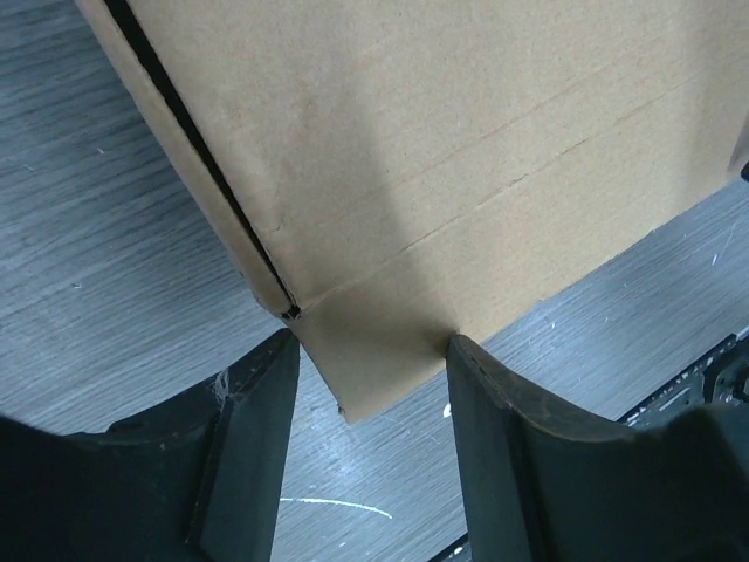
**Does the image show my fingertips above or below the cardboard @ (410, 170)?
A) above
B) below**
B

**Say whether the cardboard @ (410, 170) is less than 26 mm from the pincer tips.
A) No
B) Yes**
A

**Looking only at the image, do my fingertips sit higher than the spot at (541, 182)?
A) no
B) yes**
A

